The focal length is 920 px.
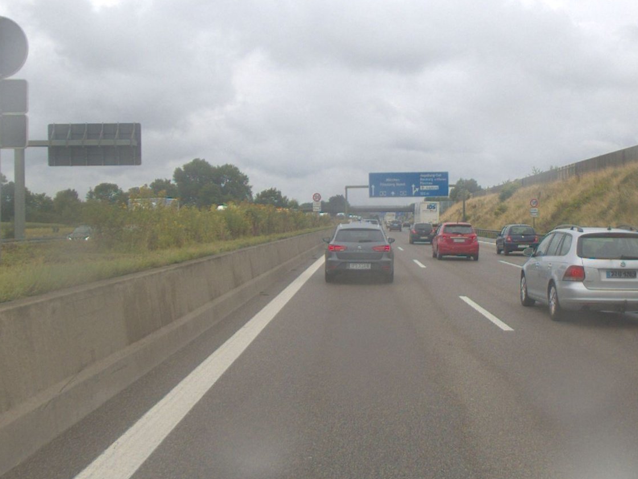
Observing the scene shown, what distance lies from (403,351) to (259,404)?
3434 mm

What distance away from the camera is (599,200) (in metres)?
76.0

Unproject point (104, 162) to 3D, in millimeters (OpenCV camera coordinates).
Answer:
(-15578, -5406, 68039)

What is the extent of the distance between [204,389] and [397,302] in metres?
9.35

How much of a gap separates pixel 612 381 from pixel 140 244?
11185mm

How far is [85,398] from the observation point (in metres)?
7.19

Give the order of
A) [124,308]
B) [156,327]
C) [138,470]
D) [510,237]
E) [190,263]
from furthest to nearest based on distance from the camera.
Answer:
[510,237], [190,263], [156,327], [124,308], [138,470]

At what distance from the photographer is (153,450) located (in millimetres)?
6202

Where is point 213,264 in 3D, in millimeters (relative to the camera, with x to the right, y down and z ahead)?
(-1614, 364, 14323)

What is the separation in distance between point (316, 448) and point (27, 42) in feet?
25.3

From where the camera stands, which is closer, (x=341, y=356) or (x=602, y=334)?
(x=341, y=356)

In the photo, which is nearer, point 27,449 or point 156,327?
point 27,449

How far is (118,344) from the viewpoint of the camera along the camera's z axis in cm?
843

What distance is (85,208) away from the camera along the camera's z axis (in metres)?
18.1

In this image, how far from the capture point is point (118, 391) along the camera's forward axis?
8.12 m

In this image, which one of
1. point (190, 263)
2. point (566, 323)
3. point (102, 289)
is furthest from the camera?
point (566, 323)

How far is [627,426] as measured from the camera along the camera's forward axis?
688cm

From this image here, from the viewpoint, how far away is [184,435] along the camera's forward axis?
6628 mm

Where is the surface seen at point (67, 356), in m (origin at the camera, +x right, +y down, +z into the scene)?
(-1.88, 0.84, 7.05)

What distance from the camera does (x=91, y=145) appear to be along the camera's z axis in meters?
67.4

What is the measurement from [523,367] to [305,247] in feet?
86.3

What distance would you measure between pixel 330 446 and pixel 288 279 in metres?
17.1

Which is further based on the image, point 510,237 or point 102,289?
point 510,237
